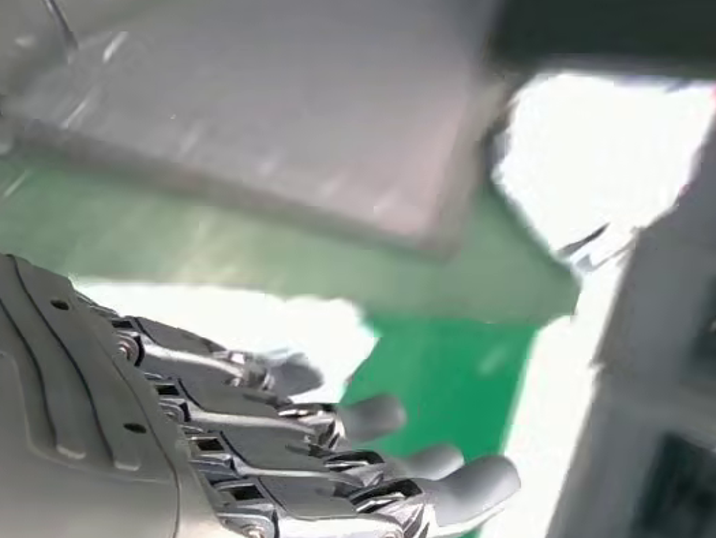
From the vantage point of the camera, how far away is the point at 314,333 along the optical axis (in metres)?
0.446

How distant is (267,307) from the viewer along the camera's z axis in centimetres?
40.6

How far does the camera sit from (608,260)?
64.0cm

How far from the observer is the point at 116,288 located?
32.7cm

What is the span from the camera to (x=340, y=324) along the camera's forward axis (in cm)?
45.8
